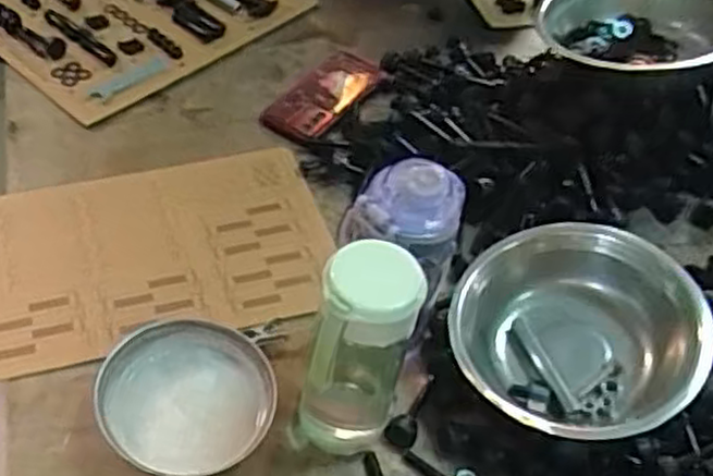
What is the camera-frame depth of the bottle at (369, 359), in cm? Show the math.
Edges: (388, 241), (324, 451)
True size across the view ≈ 16.7 cm
Size in the image = √((388 − 324)² + (451 − 241)²) = 220 px
Focal length ≈ 780 px
Depth = focal length × true size / size in the image = 780 × 16.7 / 220 = 59.2 cm
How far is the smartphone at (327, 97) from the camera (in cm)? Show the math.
Edges: (280, 135), (364, 58)
True size across the view ≈ 13.6 cm
Size in the image = √((364 − 280)² + (135 − 58)²) = 114 px
Depth = focal length × true size / size in the image = 780 × 13.6 / 114 = 93.1 cm
